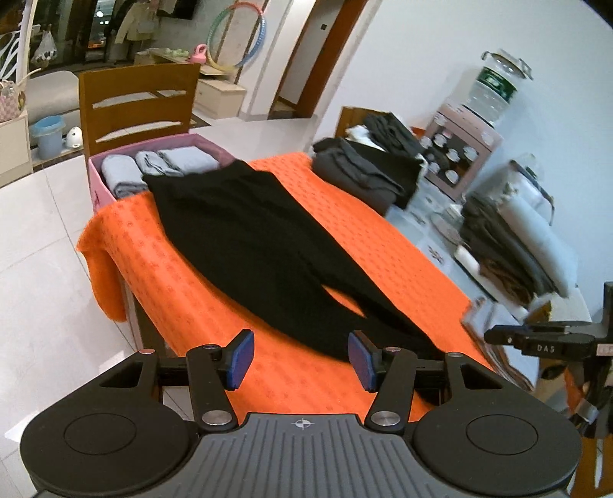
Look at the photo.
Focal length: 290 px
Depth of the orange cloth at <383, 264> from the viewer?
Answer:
54 centimeters
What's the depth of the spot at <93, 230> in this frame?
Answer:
40 centimeters
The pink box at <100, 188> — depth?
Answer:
56 centimeters
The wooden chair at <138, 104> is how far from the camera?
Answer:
67 centimeters
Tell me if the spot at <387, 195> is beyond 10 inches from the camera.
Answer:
yes
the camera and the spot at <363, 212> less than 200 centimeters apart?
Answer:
yes
